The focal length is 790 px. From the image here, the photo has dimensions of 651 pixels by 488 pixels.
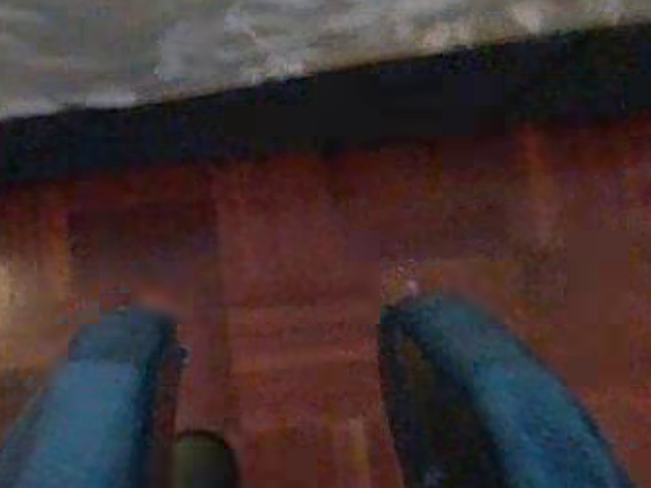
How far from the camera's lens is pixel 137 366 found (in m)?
0.073

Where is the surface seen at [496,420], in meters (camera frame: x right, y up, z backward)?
(0.015, -0.015, -0.069)

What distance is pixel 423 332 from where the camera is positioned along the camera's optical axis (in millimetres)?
90

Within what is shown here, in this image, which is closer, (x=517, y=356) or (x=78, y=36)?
(x=517, y=356)

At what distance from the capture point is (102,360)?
7.3 cm

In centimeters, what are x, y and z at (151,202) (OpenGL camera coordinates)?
(-15.7, 3.7, -68.9)

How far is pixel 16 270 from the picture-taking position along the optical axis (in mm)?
664

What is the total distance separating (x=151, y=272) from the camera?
0.683 metres

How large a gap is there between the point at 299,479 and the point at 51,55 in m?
0.430

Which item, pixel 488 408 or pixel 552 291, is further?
pixel 552 291

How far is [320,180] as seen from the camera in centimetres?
71.4

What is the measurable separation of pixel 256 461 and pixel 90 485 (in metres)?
0.646

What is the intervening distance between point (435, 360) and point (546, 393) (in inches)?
0.55

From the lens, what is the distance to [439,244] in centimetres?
72.6

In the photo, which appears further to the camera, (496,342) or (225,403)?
(225,403)

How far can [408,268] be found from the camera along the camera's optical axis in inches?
28.34

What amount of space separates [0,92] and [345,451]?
1.395 ft

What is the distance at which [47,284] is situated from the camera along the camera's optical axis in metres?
0.668

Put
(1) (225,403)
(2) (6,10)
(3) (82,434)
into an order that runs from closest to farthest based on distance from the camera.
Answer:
(3) (82,434) → (2) (6,10) → (1) (225,403)

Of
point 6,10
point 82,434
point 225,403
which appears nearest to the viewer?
point 82,434

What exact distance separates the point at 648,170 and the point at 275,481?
0.449 meters

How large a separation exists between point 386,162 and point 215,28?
32.2 cm

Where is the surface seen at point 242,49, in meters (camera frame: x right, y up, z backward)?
(-0.049, 0.111, -0.453)
